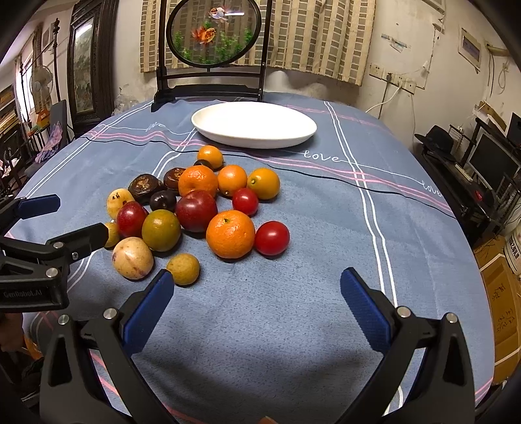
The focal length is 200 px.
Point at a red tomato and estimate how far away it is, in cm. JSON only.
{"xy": [272, 237], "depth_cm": 17.2}
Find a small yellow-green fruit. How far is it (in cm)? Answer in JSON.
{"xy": [184, 269], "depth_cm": 14.4}
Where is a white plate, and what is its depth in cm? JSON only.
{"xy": [254, 126], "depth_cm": 40.4}
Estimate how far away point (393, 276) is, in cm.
16.7
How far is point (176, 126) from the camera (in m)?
0.40
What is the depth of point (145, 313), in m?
0.07
